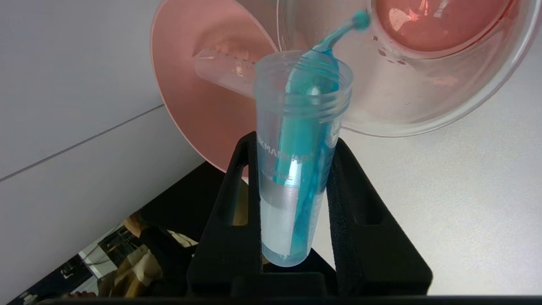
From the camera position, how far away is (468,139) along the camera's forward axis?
0.620 feet

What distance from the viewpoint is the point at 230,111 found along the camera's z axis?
0.278 metres

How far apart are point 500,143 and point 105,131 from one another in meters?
0.409

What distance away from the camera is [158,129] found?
0.455 metres

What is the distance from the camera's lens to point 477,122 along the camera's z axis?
0.181 metres

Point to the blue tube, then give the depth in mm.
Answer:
(298, 161), 101 mm

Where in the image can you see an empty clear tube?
(220, 70)

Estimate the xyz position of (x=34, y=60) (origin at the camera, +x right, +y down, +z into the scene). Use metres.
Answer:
(-0.195, -0.075, 0.225)

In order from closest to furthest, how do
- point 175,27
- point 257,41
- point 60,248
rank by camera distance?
point 175,27, point 257,41, point 60,248

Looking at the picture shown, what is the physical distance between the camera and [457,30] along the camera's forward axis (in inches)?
6.32

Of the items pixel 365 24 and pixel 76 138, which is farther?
pixel 76 138

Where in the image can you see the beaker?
(424, 85)

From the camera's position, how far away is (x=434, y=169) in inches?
8.45

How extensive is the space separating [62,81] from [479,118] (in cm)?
34.8

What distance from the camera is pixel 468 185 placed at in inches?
8.09

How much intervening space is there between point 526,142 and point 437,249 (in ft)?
0.416

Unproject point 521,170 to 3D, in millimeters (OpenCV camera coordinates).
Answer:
(168, 13, 179)

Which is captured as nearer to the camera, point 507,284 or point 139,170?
point 507,284

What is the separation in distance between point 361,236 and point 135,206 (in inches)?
24.86

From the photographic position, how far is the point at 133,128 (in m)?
0.400
